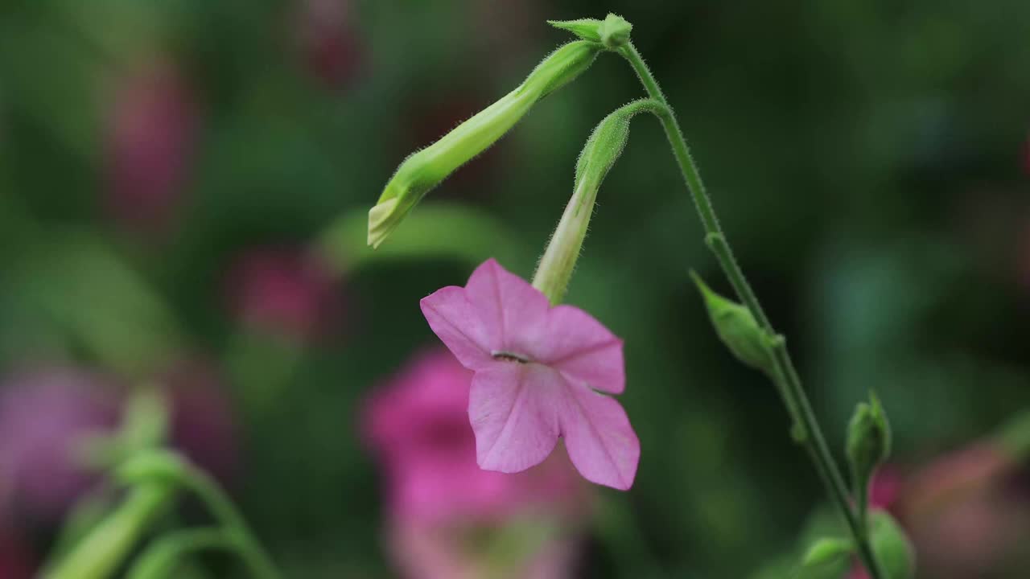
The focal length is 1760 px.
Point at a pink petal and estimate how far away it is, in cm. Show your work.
Pixel: (515, 414)
Endpoints: (504, 472), (525, 363)
Size in the image = √((525 − 504)² + (472 − 363)²) = 111 px
Actual size ≈ 1.8 cm
Depth = focal length × actual size ÷ size in the image = 1760 × 1.8 ÷ 111 = 28.5 cm
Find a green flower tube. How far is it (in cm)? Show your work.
Pixel: (473, 137)
Endpoints: (368, 240), (595, 43)
Size in the image = √((595 − 368)² + (240 − 43)²) = 301 px
Actual size ≈ 5.0 cm
Depth = focal length × actual size ÷ size in the image = 1760 × 5.0 ÷ 301 = 29.2 cm
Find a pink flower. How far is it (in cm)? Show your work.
Pixel: (537, 376)
Endpoints: (459, 288), (629, 486)
Size in the image = √((629 − 459)² + (486 − 288)²) = 261 px
Actual size ≈ 4.1 cm
Depth = focal length × actual size ÷ size in the image = 1760 × 4.1 ÷ 261 = 27.6 cm
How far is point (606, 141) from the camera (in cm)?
29.1
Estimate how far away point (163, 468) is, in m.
0.382
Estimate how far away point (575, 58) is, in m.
0.290
